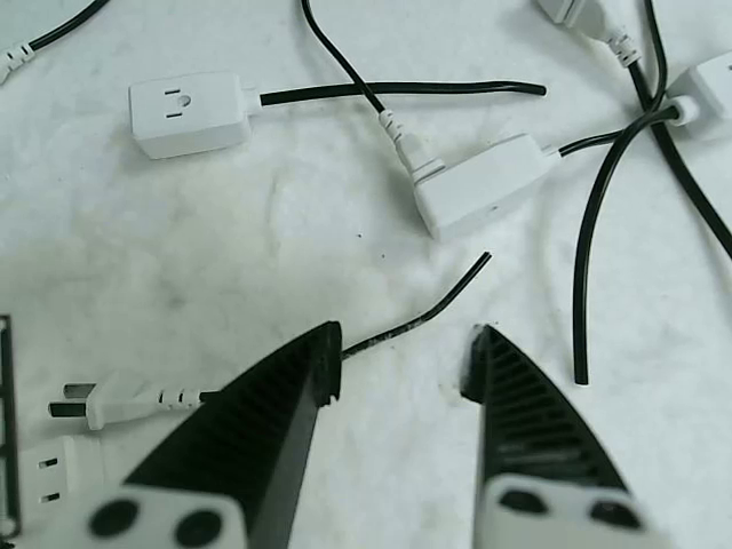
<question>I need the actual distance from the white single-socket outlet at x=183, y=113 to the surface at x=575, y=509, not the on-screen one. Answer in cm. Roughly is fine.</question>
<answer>~22 centimeters.</answer>
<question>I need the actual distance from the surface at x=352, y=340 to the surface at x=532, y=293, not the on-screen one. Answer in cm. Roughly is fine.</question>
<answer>~8 centimeters.</answer>
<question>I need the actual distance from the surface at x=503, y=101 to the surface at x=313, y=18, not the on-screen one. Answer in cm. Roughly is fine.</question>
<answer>~10 centimeters.</answer>
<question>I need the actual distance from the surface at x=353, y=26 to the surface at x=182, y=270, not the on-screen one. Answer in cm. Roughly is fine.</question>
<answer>~15 centimeters.</answer>
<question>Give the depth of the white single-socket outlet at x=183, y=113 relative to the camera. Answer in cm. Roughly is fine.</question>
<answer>~23 centimeters.</answer>
